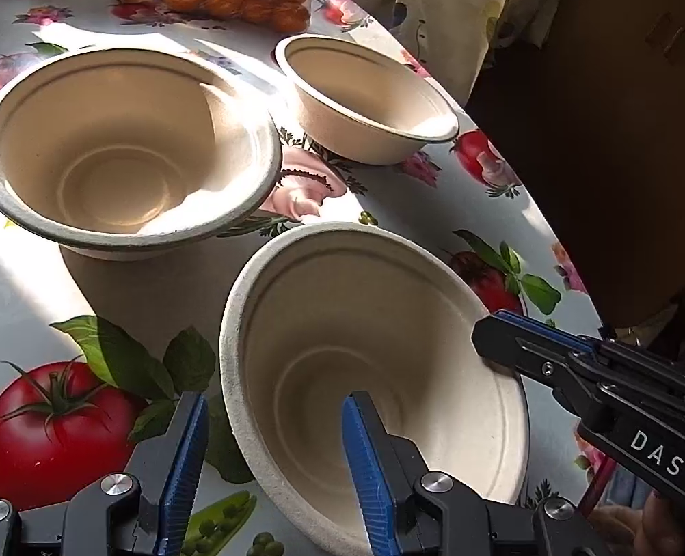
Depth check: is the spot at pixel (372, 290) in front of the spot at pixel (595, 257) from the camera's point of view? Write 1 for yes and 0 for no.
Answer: 1
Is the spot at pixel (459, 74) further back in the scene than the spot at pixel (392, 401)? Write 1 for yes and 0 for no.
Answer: 1
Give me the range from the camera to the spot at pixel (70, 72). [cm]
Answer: 15.5
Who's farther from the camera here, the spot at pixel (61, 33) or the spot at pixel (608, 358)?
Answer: spot at pixel (61, 33)
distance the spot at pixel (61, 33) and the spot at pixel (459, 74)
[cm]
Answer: 52.5
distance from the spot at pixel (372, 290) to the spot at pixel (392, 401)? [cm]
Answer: 5.2
